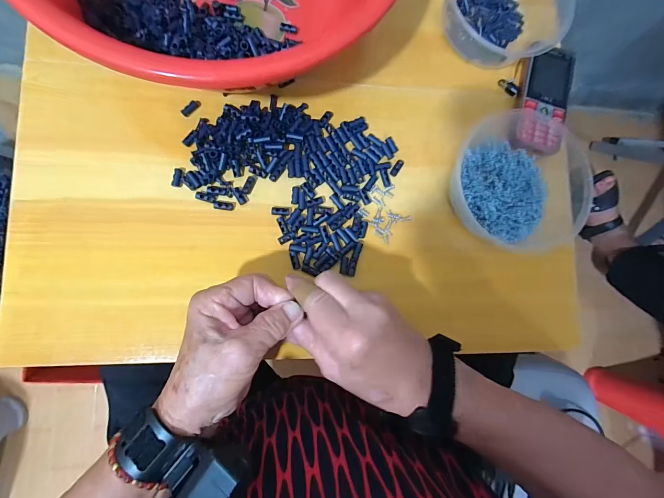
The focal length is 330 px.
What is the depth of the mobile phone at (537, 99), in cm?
38.7
